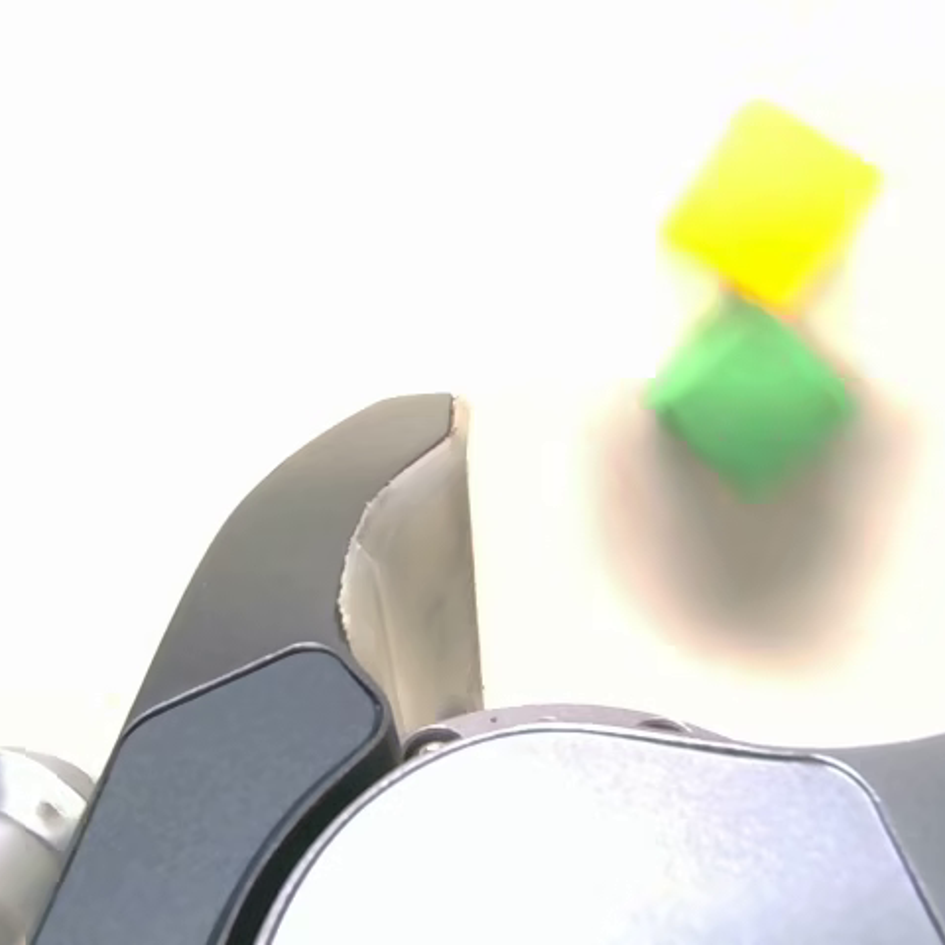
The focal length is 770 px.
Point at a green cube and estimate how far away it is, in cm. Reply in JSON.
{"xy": [745, 392], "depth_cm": 21.1}
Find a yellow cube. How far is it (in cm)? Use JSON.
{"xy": [770, 211], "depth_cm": 19.0}
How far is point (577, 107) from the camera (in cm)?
22.2
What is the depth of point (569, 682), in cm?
29.5
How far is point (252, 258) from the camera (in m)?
0.26
